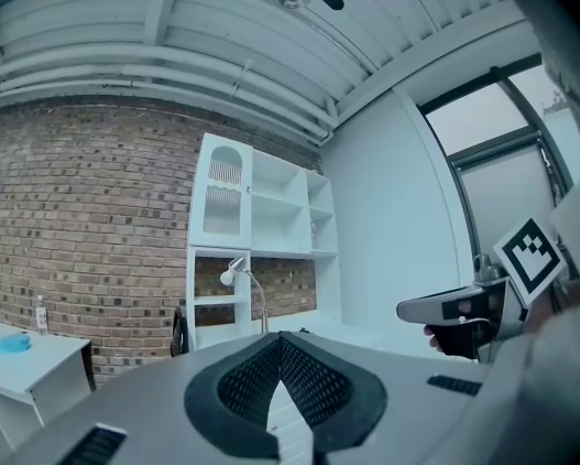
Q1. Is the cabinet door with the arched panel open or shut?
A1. Shut

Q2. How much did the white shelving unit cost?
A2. The photo cannot show its price.

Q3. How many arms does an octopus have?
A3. An octopus has eight arms.

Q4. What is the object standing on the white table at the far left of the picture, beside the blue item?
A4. Bottle

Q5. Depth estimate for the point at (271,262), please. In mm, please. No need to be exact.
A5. 1202 millimeters

